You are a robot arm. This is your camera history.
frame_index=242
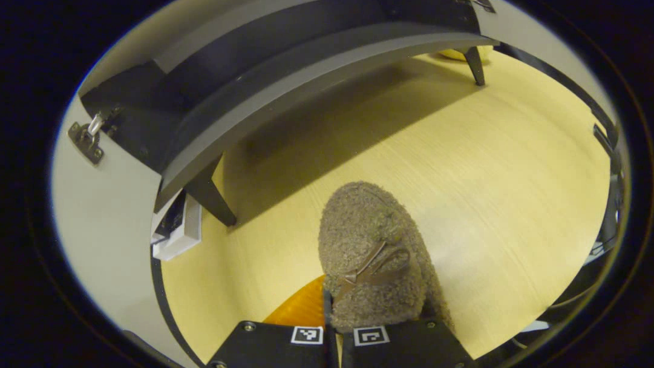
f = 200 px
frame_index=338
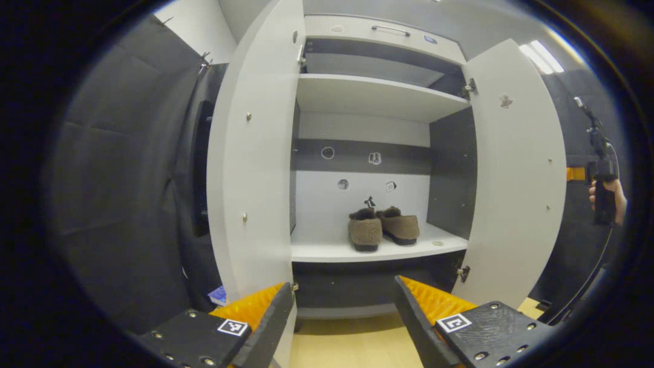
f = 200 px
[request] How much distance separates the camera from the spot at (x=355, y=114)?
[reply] About 0.636 meters.
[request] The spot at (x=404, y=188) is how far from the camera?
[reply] 0.664 meters.
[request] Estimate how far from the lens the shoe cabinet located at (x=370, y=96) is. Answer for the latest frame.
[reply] I'd estimate 0.476 meters.
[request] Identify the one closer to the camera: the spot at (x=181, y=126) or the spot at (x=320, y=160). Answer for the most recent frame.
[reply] The spot at (x=320, y=160) is closer.
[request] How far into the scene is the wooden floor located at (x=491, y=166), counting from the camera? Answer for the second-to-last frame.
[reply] Estimated at 0.142 meters.
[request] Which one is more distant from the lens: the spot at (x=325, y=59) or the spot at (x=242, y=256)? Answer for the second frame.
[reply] Farther: the spot at (x=325, y=59)
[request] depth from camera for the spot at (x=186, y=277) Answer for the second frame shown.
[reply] The depth is 0.705 meters.
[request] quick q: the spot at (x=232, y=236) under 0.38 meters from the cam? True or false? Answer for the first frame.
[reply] True.
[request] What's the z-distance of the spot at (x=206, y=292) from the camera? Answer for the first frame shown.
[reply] Close to 0.178 meters.
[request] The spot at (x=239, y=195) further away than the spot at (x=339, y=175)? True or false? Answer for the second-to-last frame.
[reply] True.
